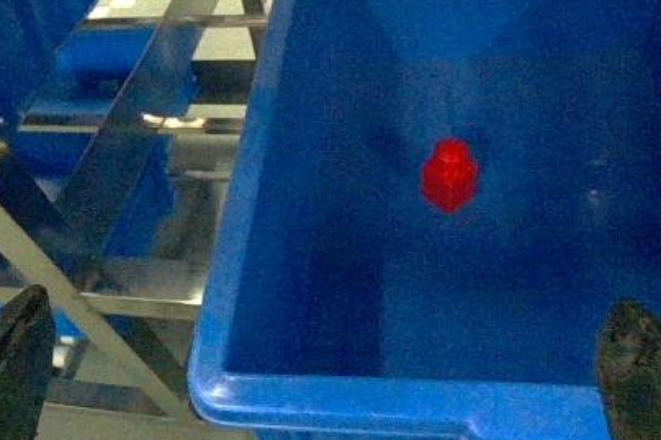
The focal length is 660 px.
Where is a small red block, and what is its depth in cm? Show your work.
Pixel: (449, 174)
Endpoints: (425, 159), (476, 190)
Apparent size = √((476 - 425)² + (190 - 159)²) = 60 px
Actual size ≈ 5.1 cm
Depth = focal length × actual size / apparent size = 660 × 5.1 / 60 = 56.1 cm
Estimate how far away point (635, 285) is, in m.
0.471
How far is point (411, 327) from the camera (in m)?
0.474
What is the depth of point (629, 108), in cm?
59.3
